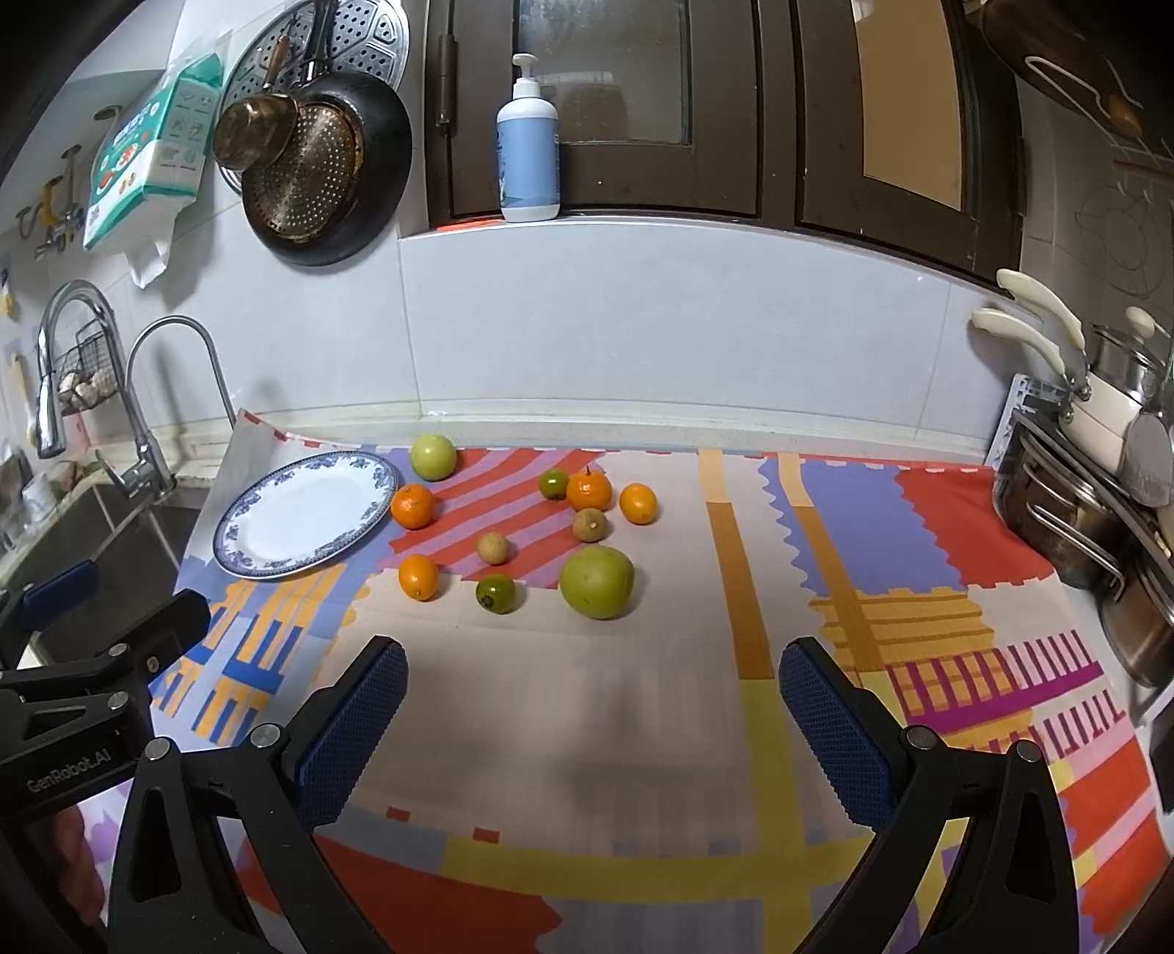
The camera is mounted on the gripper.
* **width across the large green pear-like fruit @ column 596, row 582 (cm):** 4.8
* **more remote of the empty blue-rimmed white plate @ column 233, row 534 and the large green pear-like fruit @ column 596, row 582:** empty blue-rimmed white plate
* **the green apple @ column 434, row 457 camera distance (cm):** 43.1
